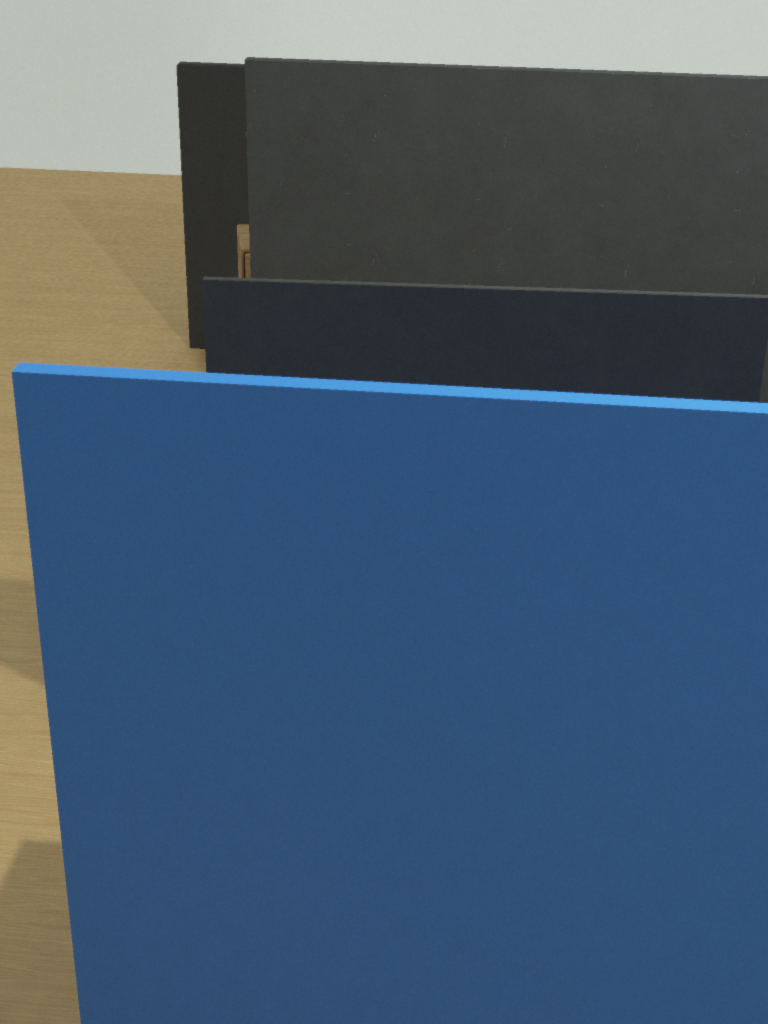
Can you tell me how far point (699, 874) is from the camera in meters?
1.414

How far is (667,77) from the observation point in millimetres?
2096

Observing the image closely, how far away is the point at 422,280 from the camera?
2267 millimetres

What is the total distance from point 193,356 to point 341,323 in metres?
3.039

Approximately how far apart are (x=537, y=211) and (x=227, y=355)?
722 mm

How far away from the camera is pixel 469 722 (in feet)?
4.466

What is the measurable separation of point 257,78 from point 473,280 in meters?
0.422

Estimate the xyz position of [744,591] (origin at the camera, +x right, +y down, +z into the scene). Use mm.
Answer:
(298, 66, 1271)

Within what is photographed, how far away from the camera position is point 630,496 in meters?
1.242

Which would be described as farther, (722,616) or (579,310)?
(579,310)

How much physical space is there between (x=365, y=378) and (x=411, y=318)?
0.085 metres

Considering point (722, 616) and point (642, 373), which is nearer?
point (722, 616)

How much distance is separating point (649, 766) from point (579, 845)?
110mm

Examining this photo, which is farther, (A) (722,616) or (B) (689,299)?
(B) (689,299)

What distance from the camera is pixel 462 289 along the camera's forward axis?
5.258 ft

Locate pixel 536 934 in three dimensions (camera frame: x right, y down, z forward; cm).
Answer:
(14.6, 40.4, 146.7)

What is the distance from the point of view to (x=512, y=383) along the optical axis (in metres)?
1.649

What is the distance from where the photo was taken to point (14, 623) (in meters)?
3.271

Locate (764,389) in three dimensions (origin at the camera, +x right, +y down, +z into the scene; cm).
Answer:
(56.8, -18.3, 229.1)

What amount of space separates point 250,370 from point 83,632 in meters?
0.415

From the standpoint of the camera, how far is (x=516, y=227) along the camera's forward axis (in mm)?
2215
